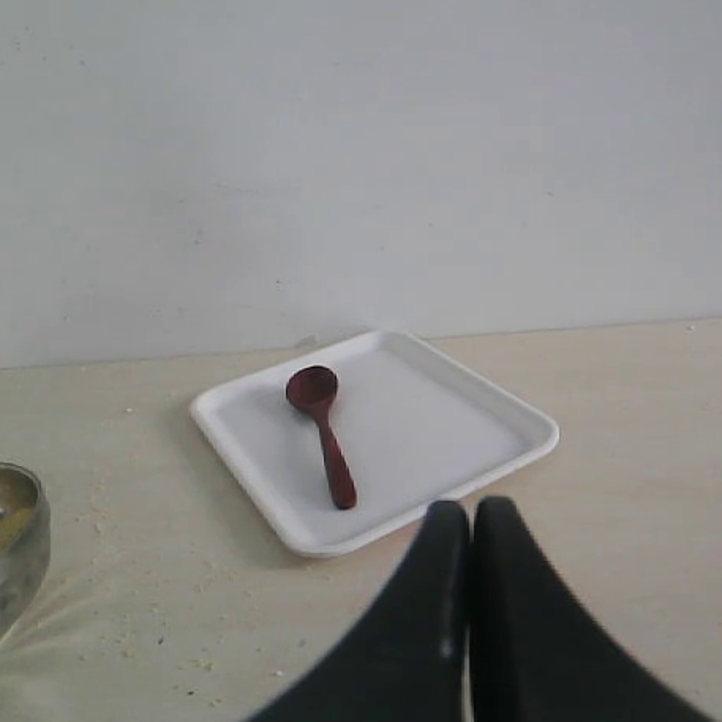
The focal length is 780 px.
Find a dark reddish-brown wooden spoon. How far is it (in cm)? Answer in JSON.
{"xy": [312, 391], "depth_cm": 60.5}
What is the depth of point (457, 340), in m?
0.695
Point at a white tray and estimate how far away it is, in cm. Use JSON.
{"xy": [427, 430], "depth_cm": 55.7}
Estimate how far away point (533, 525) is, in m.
0.453
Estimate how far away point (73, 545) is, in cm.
48.1
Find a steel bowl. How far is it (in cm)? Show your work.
Pixel: (10, 501)
Endpoints: (11, 465), (11, 624)
Apparent size = 624 − 465 = 159 px
Physical size ≈ 9.0 cm
Distance from the camera = focal length × physical size / apparent size = 780 × 9.0 / 159 = 44.2 cm
